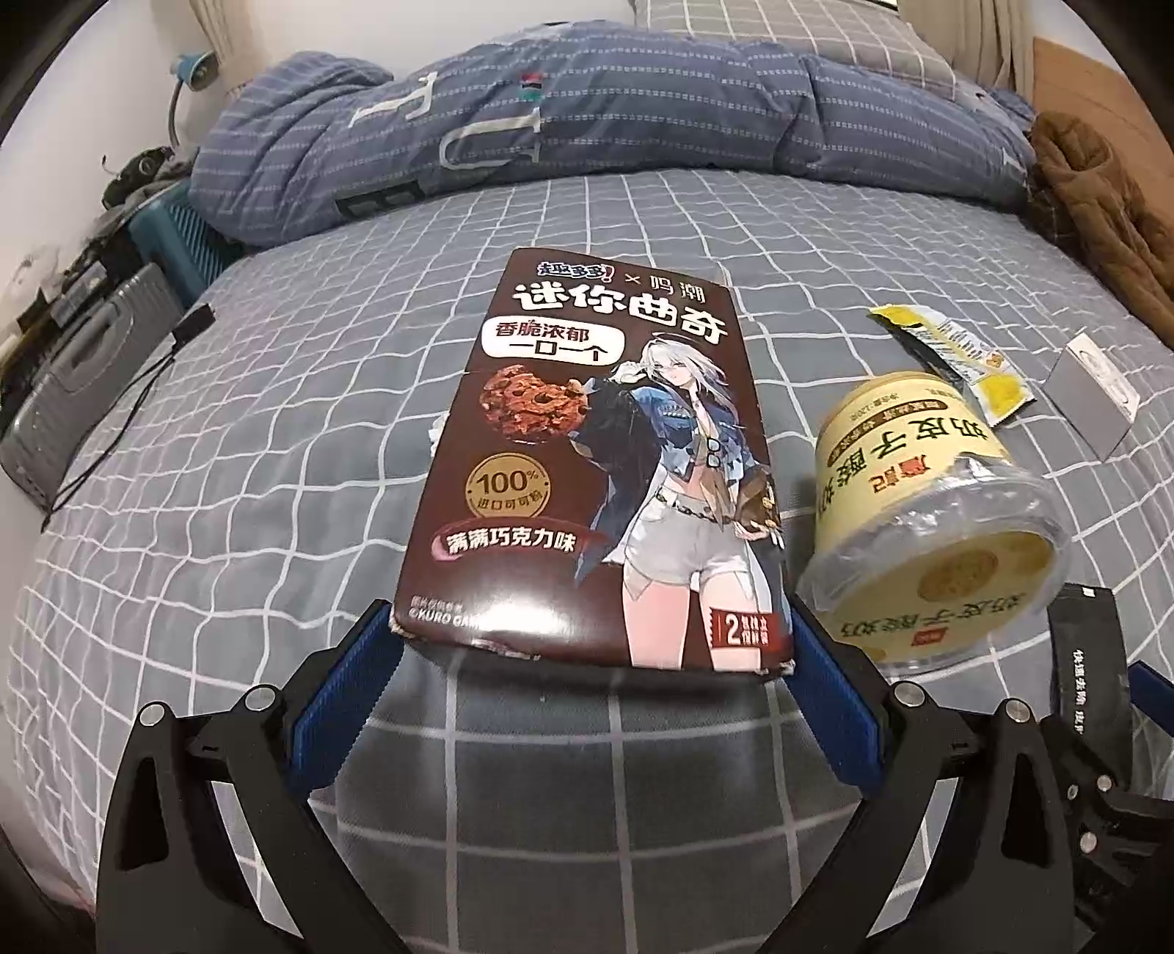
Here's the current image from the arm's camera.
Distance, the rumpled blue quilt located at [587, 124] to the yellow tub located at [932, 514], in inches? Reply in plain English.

Straight-line distance, the rumpled blue quilt located at [587, 124] to the yellow tub located at [932, 514]: 24.4 in.

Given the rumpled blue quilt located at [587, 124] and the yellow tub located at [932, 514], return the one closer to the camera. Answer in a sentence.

Between the rumpled blue quilt located at [587, 124] and the yellow tub located at [932, 514], the one more in the foreground is the yellow tub.

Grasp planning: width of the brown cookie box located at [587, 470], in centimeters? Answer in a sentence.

A gripper closing on the brown cookie box located at [587, 470] needs an opening of about 8.8 cm.

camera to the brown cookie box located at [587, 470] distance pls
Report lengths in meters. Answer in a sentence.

The z-distance from the camera to the brown cookie box located at [587, 470] is 0.107 m.

